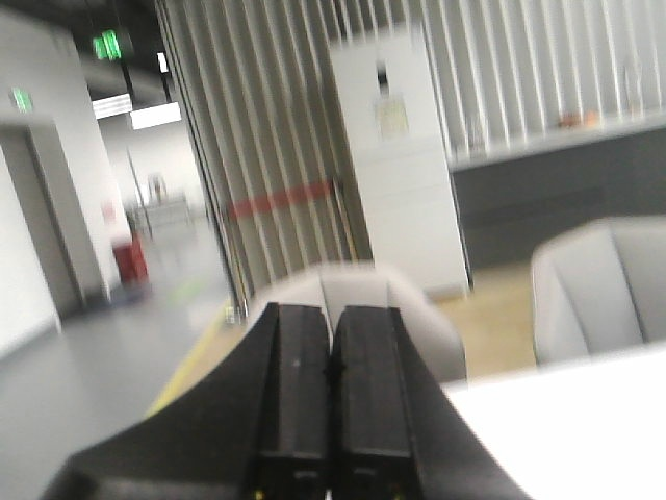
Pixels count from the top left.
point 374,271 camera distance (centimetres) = 120.3
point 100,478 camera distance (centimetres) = 6.1
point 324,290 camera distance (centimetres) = 119.7
